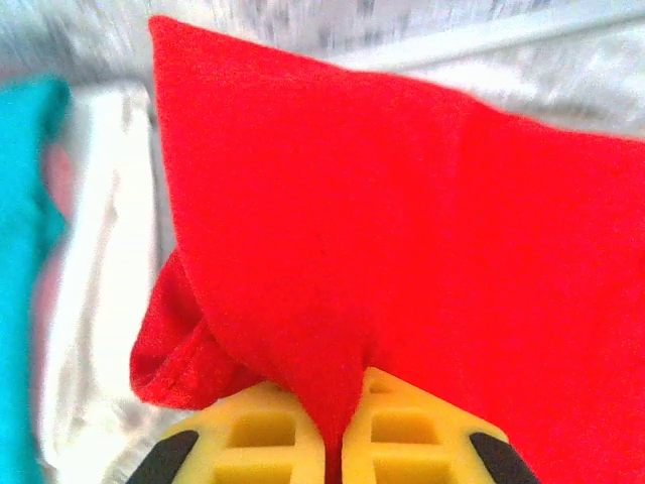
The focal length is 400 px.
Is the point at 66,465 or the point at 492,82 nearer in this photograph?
the point at 66,465

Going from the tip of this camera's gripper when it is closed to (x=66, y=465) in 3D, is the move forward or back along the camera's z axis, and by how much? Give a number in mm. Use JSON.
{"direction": "forward", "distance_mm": 94}

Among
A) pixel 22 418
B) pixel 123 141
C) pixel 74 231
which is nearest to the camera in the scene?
pixel 22 418

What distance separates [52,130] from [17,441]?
0.156m

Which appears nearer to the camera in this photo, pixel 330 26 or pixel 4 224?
pixel 4 224

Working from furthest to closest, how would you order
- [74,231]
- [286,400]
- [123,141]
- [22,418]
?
[123,141] → [74,231] → [22,418] → [286,400]

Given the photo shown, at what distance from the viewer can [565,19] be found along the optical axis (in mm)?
245

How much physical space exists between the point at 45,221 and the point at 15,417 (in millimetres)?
94

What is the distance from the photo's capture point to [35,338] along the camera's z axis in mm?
191

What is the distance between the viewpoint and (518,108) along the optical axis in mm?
233

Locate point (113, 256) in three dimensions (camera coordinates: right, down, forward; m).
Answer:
(-0.119, 0.008, 0.219)

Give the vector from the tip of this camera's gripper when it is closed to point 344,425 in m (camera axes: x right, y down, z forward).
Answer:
(0.001, -0.005, -0.028)

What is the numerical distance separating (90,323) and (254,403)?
176mm

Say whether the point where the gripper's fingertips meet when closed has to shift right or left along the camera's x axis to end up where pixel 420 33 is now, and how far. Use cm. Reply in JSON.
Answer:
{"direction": "right", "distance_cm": 5.9}

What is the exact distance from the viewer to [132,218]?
0.228 m

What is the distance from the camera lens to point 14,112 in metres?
0.200

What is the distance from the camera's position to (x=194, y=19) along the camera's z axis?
222 millimetres

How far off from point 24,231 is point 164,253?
6.8cm

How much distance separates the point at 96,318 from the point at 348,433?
193 mm

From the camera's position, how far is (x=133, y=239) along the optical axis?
0.736ft

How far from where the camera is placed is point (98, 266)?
215mm

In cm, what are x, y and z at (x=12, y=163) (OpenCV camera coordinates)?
(-15.7, -3.9, 19.5)

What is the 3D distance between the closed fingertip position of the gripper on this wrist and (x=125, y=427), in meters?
0.158

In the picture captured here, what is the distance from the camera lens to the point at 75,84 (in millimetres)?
243

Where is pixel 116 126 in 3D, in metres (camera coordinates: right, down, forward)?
(-0.128, -0.070, 0.237)

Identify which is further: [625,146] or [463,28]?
[463,28]

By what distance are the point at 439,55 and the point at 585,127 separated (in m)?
0.096
